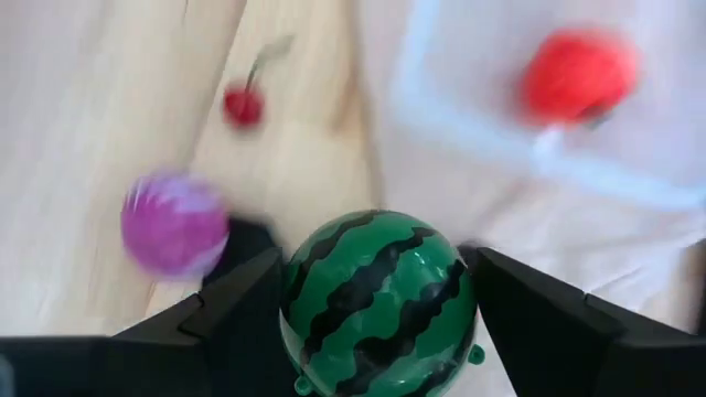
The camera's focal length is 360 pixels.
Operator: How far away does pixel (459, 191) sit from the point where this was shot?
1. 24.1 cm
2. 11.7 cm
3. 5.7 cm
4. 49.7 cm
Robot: 1.
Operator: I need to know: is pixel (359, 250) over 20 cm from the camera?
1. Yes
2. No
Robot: 2.
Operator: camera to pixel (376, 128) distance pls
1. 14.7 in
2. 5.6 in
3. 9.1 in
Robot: 3.
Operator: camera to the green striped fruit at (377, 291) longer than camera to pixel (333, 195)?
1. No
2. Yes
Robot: 1.
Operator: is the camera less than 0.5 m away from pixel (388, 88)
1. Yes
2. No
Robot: 1.
